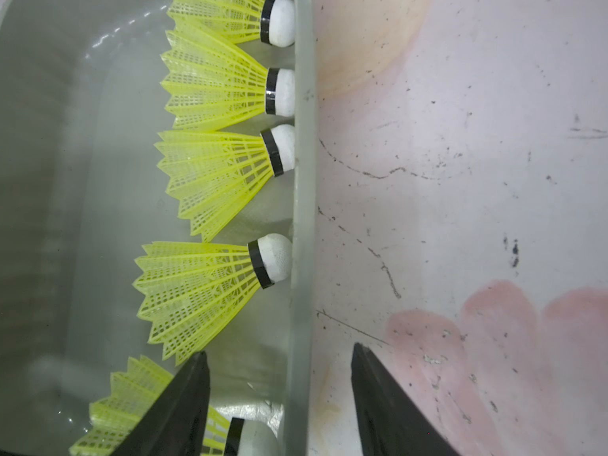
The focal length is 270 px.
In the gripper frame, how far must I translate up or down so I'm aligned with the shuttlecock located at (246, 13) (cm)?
Move the gripper 11.8 centimeters up.
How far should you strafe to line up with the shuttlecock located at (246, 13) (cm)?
Probably 2.2 centimeters left.
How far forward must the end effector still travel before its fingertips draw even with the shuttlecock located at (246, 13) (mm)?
The shuttlecock located at (246, 13) is 137 millimeters ahead.
